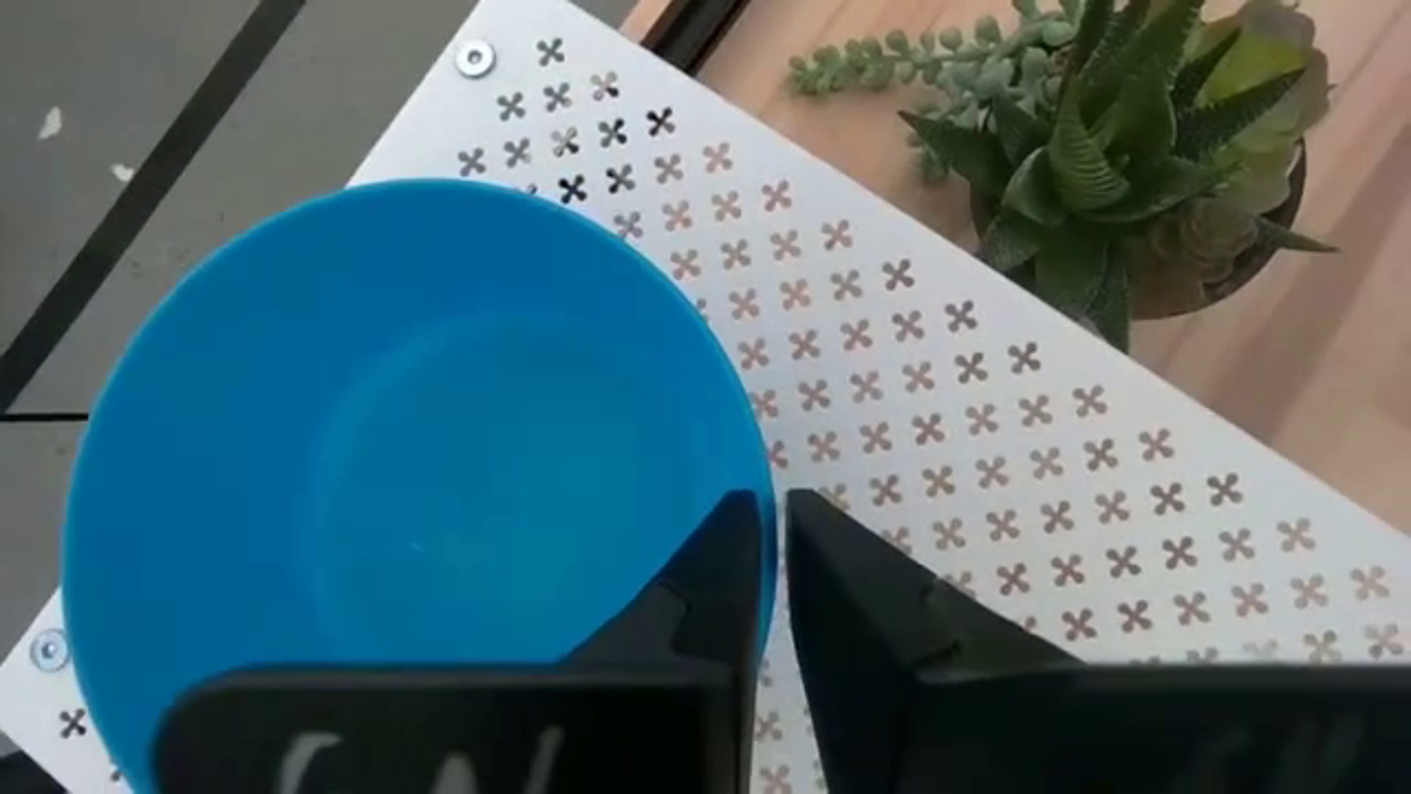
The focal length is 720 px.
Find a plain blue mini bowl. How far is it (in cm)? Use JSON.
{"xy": [424, 433], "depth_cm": 14.9}
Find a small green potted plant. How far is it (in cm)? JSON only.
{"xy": [1118, 120], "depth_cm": 18.5}
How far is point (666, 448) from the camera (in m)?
0.142
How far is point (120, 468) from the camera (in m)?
0.115
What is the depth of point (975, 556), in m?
0.146
